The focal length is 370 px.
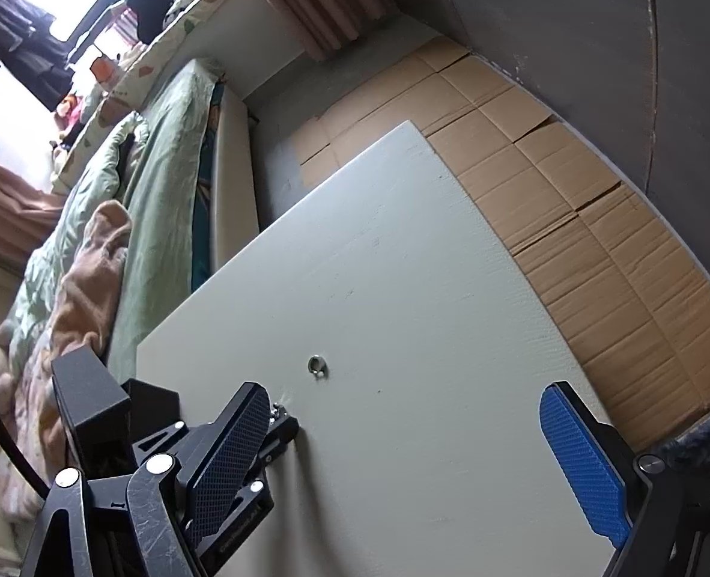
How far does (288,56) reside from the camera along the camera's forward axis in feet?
4.822

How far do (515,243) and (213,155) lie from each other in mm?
860

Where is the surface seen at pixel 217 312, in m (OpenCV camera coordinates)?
(-0.138, 0.024, 0.353)

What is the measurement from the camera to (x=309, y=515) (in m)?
0.213

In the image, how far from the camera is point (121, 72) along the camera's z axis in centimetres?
130.8

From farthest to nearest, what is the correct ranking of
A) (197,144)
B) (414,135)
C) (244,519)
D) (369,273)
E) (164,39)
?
(164,39), (197,144), (414,135), (369,273), (244,519)

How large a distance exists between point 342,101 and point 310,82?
13.73 inches

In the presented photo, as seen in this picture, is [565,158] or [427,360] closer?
[427,360]

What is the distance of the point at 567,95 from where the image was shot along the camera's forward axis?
1.993ft

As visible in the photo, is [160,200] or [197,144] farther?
[197,144]

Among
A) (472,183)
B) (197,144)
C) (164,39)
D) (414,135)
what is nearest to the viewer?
(414,135)

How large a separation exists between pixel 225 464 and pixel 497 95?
102.2cm

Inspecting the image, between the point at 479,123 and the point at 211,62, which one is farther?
the point at 211,62

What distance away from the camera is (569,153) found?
2.170 ft

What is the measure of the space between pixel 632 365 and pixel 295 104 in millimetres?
1508

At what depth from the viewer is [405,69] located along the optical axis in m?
1.114

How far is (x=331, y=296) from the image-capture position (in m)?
0.272

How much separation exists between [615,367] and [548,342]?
1.476 feet

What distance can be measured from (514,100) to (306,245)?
795 mm

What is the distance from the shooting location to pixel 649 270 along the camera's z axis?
49.1 cm

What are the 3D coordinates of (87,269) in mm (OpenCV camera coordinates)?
(-493, -33, 549)

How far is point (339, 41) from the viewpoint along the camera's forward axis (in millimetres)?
1341

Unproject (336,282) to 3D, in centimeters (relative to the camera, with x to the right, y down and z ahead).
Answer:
(-1.4, -0.4, 27.5)
